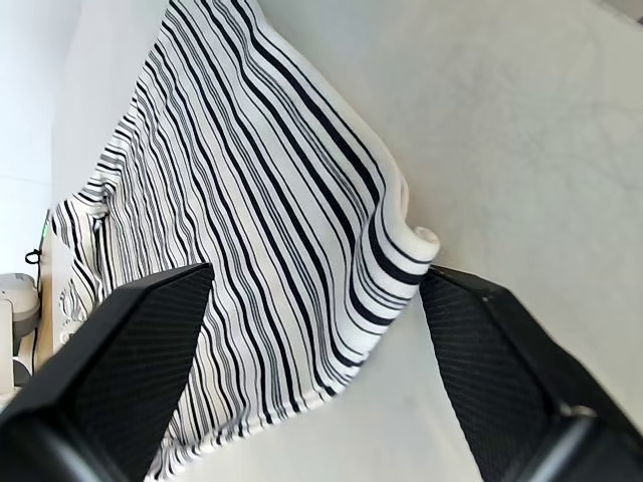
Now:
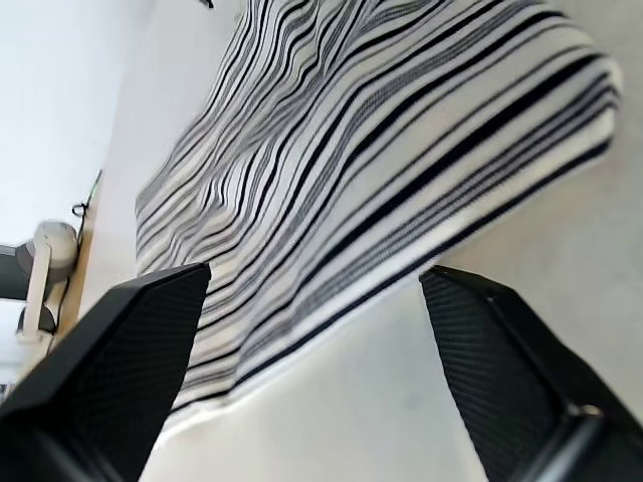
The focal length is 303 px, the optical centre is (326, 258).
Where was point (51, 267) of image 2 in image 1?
[15, 321]
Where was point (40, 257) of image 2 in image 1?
[2, 313]
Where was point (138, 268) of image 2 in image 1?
hidden
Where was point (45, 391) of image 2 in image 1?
on the gripper
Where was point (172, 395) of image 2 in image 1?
on the gripper
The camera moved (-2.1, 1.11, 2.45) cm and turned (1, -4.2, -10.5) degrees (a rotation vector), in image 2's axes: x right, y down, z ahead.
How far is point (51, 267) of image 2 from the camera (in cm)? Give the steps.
In image 1: (15, 321)
Lens distortion: small
Corrected for the turn = (15, 321) rotated by (-1, 4.2, 10.5) degrees = (51, 270)
Shift in y = 270 - 267 = 3 px, too small to triangulate
Depth by eye ≈ 63.7 cm
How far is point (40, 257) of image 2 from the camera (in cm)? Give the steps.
In image 1: (2, 313)
Lens distortion: small
Corrected for the turn = (2, 313) rotated by (-1, 4.2, 10.5) degrees = (41, 260)
Shift in y = 260 - 257 = 3 px, too small to triangulate
Depth by eye ≈ 61.9 cm
